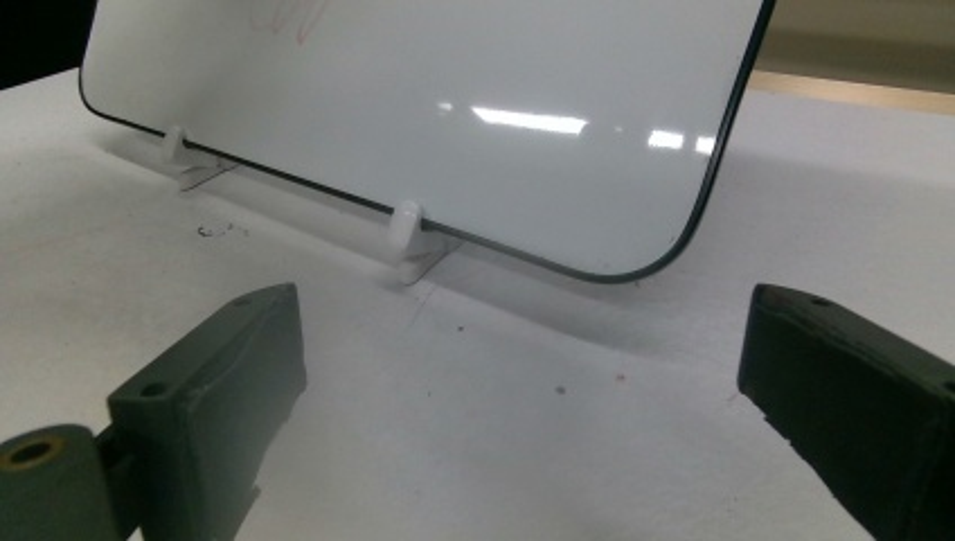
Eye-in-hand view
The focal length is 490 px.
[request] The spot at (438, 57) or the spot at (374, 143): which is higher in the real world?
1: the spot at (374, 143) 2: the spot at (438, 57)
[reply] 2
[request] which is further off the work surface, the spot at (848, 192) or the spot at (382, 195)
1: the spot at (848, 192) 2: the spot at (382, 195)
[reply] 2
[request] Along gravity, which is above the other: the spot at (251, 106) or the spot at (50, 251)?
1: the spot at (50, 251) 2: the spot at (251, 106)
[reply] 2
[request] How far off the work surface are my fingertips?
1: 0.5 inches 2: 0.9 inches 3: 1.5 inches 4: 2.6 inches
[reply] 4
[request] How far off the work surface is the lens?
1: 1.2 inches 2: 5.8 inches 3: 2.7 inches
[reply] 2
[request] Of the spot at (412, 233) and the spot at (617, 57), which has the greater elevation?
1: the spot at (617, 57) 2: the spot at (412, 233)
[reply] 1
